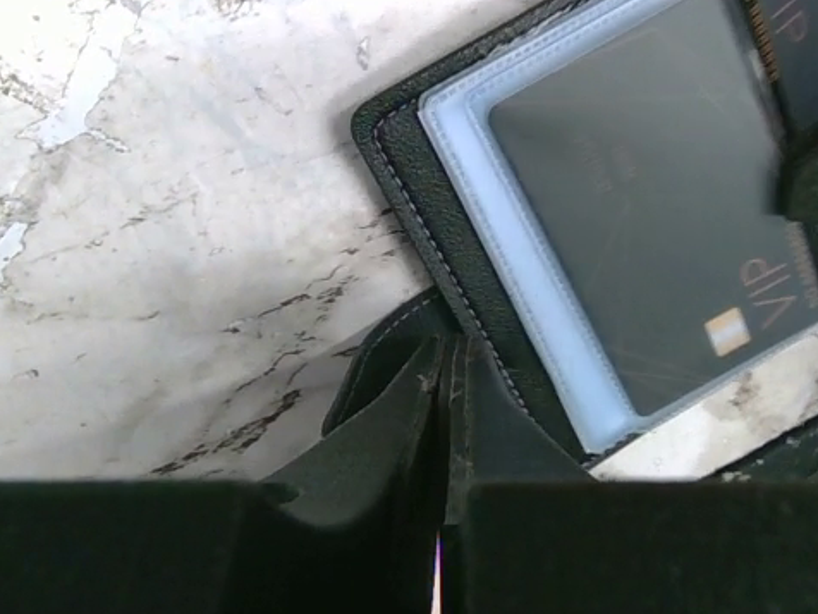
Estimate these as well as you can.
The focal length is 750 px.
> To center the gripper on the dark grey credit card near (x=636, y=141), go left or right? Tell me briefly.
Hmm, right.
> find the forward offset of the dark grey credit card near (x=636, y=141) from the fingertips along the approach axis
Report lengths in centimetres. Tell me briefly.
3.6 cm more.
